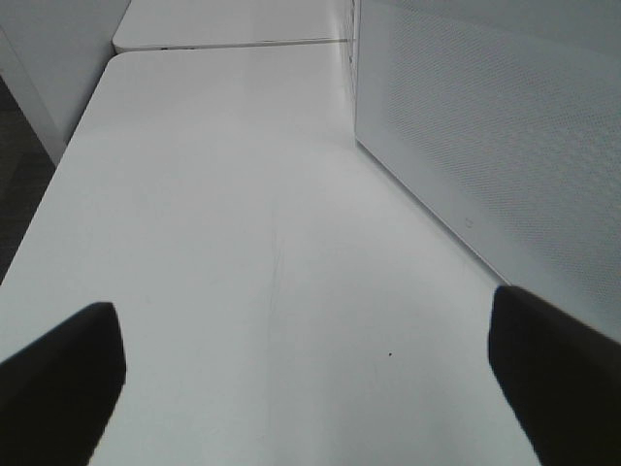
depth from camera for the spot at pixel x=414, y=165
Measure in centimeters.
It's 46.2 centimeters away.
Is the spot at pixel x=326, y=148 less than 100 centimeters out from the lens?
Yes.
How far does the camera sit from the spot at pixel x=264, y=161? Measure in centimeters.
Somewhere near 54.2 centimeters.
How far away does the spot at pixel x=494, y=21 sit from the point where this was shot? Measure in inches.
The depth is 12.2 inches.
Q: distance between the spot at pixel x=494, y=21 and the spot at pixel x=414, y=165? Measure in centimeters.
Approximately 17.2 centimeters.
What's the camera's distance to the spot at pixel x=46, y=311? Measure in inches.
Approximately 16.7 inches.
